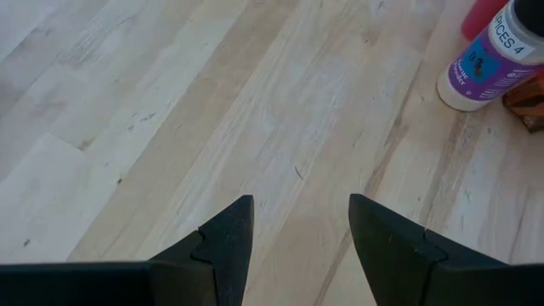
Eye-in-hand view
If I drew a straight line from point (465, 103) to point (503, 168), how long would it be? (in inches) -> The distance is about 2.5 in.
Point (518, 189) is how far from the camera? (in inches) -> That's 8.9 in.
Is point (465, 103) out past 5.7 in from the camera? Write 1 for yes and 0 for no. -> 1
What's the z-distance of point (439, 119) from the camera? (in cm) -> Somewhere near 24.7 cm.
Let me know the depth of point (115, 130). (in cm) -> Roughly 25.0 cm.
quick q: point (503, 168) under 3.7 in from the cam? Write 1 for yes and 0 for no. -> 0
